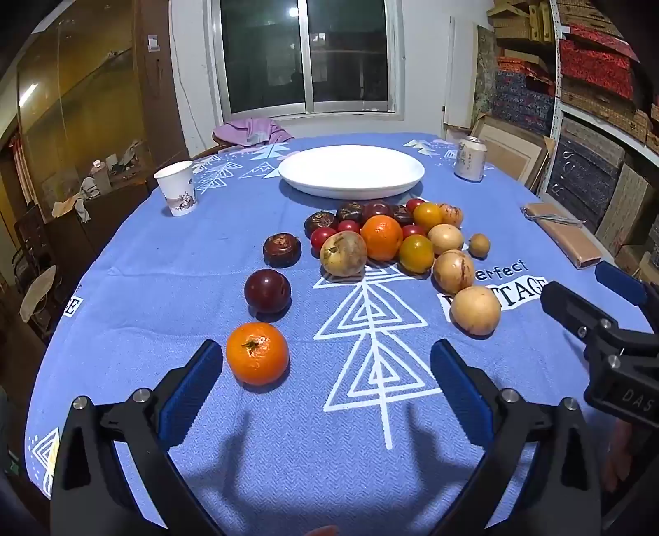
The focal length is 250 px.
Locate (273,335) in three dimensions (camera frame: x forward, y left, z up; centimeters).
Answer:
(16.6, 3.5, -4.3)

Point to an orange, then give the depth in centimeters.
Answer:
[256, 353], 15.2 centimeters

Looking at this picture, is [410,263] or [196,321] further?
[410,263]

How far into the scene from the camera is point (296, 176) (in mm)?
436

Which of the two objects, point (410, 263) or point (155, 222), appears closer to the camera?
point (410, 263)

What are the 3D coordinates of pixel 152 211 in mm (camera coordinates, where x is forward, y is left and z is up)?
(407, 343, 120)

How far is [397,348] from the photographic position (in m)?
0.183

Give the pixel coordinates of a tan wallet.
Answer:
[562, 234]

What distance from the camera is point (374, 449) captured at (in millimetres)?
128

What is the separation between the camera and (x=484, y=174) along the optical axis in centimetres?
46.4

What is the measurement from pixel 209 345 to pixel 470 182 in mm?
536

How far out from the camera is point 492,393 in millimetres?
64

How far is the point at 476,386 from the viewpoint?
69 mm

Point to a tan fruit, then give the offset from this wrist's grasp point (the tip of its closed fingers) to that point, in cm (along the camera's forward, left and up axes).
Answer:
[475, 310], offset (4.7, -12.1, 0.4)

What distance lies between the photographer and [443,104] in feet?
4.142

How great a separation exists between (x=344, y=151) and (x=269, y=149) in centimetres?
24.9

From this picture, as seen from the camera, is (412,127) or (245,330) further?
(412,127)

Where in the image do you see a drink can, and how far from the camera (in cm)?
(470, 158), 41.4 cm

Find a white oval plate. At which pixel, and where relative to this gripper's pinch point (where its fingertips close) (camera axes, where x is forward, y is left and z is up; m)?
[351, 170], offset (0.332, -0.050, 0.231)

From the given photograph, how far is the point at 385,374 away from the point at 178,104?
1.710 meters

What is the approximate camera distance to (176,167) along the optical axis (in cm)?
37.4

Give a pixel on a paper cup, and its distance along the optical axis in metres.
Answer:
[177,188], 0.355 metres

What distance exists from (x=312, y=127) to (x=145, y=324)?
4.893ft
